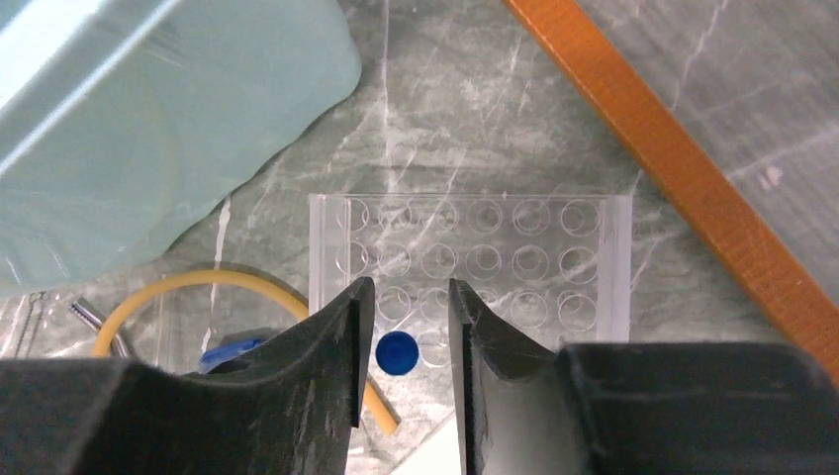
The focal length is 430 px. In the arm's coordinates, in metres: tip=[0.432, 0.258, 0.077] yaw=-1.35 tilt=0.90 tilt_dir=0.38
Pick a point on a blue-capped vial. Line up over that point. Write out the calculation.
Blue-capped vial: pixel (396, 353)
Spot straight below the gripper: (442, 274)
Gap right in the image ≈ -0.003 m
Gap up in the image ≈ -0.021 m
Image right, in the arm's axes = (cos(yaw), sin(yaw)) = (cos(-1.35), sin(-1.35)) = (0.219, -0.976)
Image up, in the arm's axes = (-sin(yaw), cos(yaw)) = (0.976, 0.219)
Move = gap right × image right + gap up × image up = -0.003 × (0.219, -0.976) + (-0.021) × (0.976, 0.219) = (-0.021, -0.002) m
Goal = tip + move = (0.432, 0.258) + (-0.021, -0.002) = (0.411, 0.256) m
Distance to move = √((-0.021)² + (-0.002)²) = 0.021 m
Lined up to begin with (within 0.02 m)? 0.021 ≥ 0.02, so no
